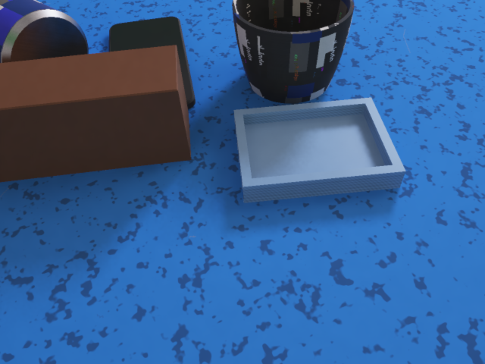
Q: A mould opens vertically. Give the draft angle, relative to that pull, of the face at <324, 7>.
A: about 6 degrees
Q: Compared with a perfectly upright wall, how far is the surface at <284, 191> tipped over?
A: about 0 degrees
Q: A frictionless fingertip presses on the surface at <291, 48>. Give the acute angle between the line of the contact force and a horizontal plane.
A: about 4 degrees
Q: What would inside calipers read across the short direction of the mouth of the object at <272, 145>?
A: about 6 cm
